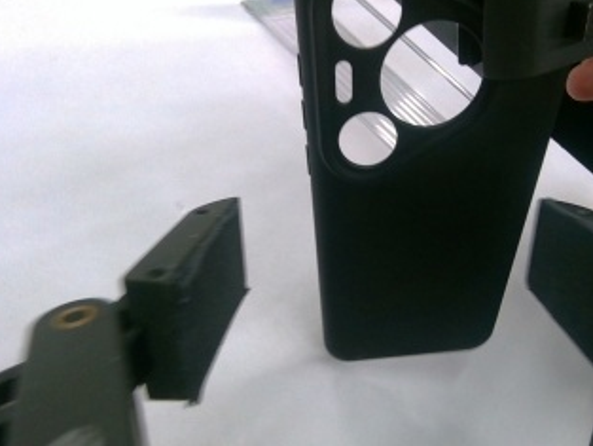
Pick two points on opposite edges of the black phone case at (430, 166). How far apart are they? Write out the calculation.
Physical size ~ 7.3 cm
Endpoints: (312, 176), (541, 158)
Apparent size = sqrt((541 - 312)**2 + (176 - 158)**2) = 230 px
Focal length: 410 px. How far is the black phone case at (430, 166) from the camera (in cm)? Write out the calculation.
Distance = focal length * physical size / apparent size = 410 * 7.3 / 230 = 13.0 cm
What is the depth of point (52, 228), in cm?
18.2
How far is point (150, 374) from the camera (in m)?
0.07
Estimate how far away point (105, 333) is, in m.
0.06
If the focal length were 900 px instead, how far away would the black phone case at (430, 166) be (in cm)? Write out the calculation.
Distance = focal length * physical size / apparent size = 900 * 7.3 / 230 = 28.6 cm
